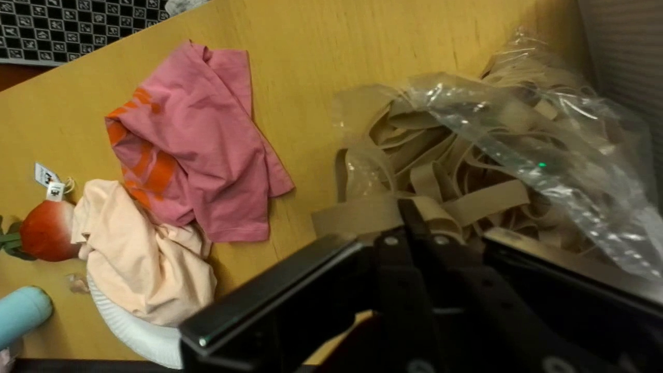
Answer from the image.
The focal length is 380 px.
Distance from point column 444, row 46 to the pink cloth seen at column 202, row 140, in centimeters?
24.7 cm
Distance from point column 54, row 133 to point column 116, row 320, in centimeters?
29.0 cm
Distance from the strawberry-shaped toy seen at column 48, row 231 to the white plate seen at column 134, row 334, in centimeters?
20.2 cm
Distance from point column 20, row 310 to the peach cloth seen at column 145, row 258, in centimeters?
35.8 cm
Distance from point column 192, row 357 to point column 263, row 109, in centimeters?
34.6 cm
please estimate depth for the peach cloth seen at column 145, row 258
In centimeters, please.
43.2 cm
